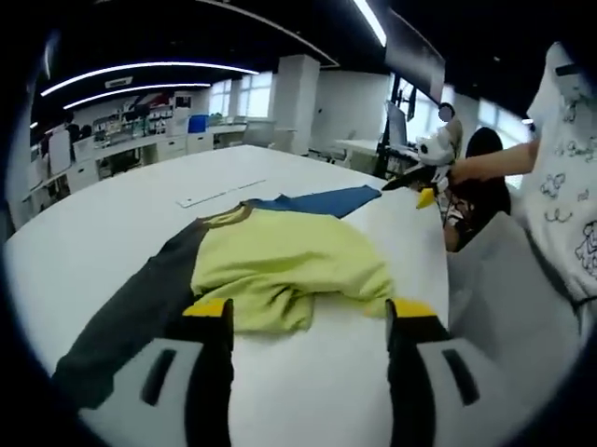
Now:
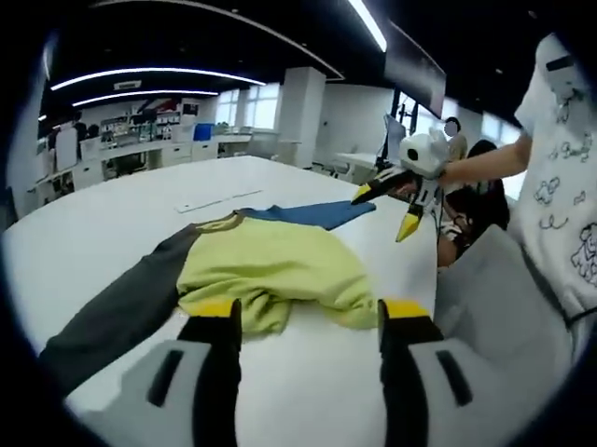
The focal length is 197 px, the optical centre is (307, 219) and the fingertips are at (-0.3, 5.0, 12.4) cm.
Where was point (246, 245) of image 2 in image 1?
[259, 238]
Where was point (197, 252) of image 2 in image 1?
[207, 249]
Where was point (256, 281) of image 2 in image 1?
[276, 277]
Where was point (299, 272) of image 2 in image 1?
[318, 263]
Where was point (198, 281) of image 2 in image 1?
[213, 281]
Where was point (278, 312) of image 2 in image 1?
[303, 307]
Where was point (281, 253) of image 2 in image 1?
[296, 245]
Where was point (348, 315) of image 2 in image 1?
[372, 304]
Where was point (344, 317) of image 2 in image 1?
[368, 307]
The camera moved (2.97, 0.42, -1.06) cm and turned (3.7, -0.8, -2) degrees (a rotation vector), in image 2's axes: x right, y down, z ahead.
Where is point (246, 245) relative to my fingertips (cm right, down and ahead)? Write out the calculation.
Match in image 1: (259, 238)
Lens distortion: small
Corrected for the turn = (259, 238) rotated by (-3.7, 0.8, 2) degrees = (261, 249)
Shift in x = 261 - 246 = 15 px
Pixels from centre = 261 - 307 = -46 px
Depth = (focal length * move right - pixels from centre * move ahead) / shift = (197 * 2.97 - (-46) * (-1.06)) / 15 = (585.09 - 48.76) / 15 = 536.33 / 15 = 35.8 cm
Right of the camera: about -11.4 cm
Down from the camera: about 5.0 cm
From the fingertips = (right, down, depth) - fingertips = (-11.4, 5.0, 35.8) - (-0.3, 5.0, 12.4) = (-11.1, 0.0, 23.4) cm
Is that point where the fingertips would close? no
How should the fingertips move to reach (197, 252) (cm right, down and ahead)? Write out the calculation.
Match in image 1: (207, 249)
Lens distortion: too large to triangulate
Depth by eye: about 29.9 cm
Right of the camera: about -19.0 cm
Down from the camera: about 5.8 cm
From the fingertips = (right, down, depth) - fingertips = (-19.0, 5.8, 29.9) - (-0.3, 5.0, 12.4) = (-18.7, 0.8, 17.5) cm
Is that point where the fingertips would close? no
